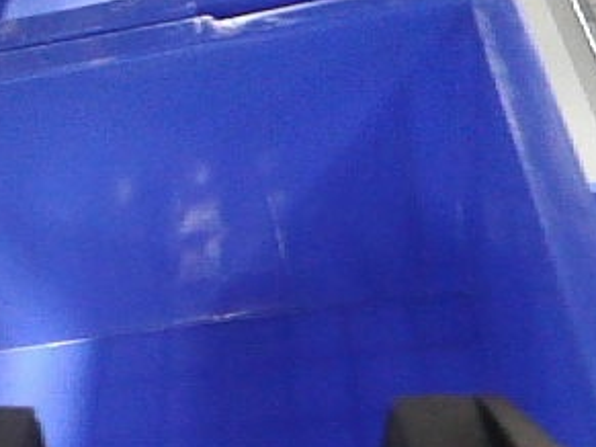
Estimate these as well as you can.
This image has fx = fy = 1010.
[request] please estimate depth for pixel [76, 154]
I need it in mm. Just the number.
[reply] 435
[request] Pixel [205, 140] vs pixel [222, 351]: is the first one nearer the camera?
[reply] yes
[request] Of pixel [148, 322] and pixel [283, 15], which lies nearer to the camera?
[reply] pixel [283, 15]
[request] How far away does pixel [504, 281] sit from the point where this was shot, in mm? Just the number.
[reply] 389
